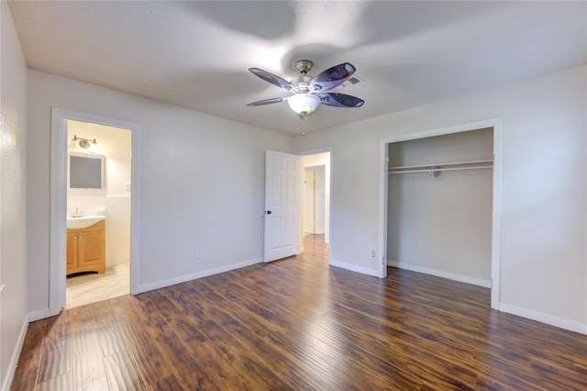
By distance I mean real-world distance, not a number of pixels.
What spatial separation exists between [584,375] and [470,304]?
1116 millimetres

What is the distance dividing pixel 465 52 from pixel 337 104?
1134mm

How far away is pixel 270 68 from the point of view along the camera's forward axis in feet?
7.83

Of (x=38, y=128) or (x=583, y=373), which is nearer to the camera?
(x=583, y=373)

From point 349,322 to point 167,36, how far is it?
9.80ft

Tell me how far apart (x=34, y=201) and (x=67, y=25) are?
1.73m

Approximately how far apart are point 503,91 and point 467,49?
1.13 metres

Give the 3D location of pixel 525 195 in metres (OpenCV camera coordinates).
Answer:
(2.44, 0.00, 2.60)

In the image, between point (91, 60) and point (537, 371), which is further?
point (91, 60)

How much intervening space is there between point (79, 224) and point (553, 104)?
6.01 meters

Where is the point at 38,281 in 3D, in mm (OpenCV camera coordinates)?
(-2579, 869, 2496)

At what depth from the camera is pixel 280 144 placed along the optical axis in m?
4.93

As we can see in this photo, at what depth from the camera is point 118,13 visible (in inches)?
66.3

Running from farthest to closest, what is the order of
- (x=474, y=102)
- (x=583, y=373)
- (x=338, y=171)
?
(x=338, y=171), (x=474, y=102), (x=583, y=373)

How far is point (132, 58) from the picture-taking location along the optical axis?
88.0 inches

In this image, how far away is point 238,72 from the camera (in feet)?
8.07

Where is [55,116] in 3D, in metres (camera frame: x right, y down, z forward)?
(-2.48, -0.83, 2.57)

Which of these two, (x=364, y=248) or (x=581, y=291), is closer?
(x=581, y=291)

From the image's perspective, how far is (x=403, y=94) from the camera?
9.80ft

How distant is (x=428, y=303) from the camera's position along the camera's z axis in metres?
2.89

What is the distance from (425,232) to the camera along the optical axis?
4.04 m

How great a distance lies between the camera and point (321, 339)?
85.4 inches

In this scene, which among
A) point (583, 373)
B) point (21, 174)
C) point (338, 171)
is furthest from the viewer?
point (338, 171)
